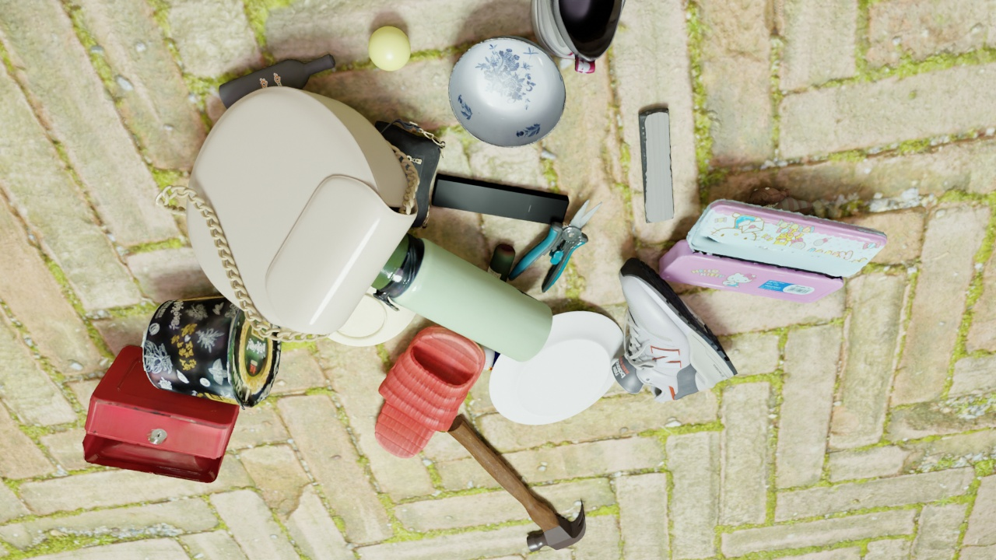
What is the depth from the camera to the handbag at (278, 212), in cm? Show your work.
Opposite edges: (359, 111), (228, 298)
True size parallel to the image plane ≈ 21.5 cm
Size in pixels = sqrt((359 - 228)^2 + (298 - 111)^2) = 228 px
Focal length ≈ 710 px
Distance from the camera = focal length * true size / size in pixels = 710 * 21.5 / 228 = 67.0 cm
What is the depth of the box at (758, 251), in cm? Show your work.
Opposite edges: (660, 271), (886, 235)
True size parallel to the image plane ≈ 25.9 cm
Size in pixels = sqrt((886 - 660)^2 + (271 - 235)^2) = 229 px
Distance from the camera = focal length * true size / size in pixels = 710 * 25.9 / 229 = 80.3 cm
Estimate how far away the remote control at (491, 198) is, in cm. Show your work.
Opposite edges: (433, 189), (566, 211)
True size parallel to the image plane ≈ 14.9 cm
Size in pixels = sqrt((566 - 433)^2 + (211 - 189)^2) = 135 px
Distance from the camera = focal length * true size / size in pixels = 710 * 14.9 / 135 = 78.4 cm
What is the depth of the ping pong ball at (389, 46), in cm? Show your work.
Opposite edges: (390, 25), (390, 71)
True size parallel to the image plane ≈ 4.4 cm
Size in pixels = 71 - 25 = 46 px
Distance from the camera = focal length * true size / size in pixels = 710 * 4.4 / 46 = 67.9 cm
